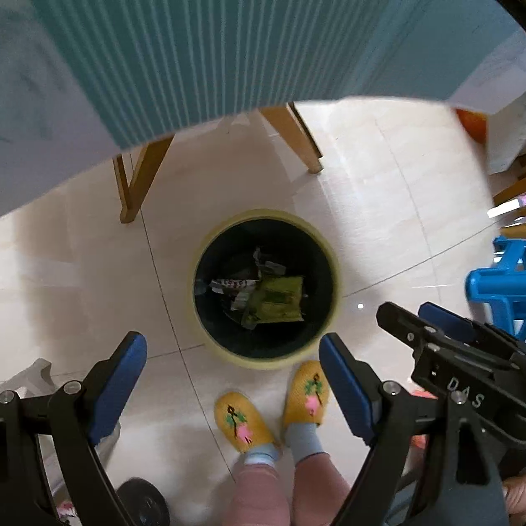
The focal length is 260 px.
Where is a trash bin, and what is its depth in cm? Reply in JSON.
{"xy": [283, 237], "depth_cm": 45.4}
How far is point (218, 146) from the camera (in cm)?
65.4
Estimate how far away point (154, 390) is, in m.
0.610
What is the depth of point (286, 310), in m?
0.514
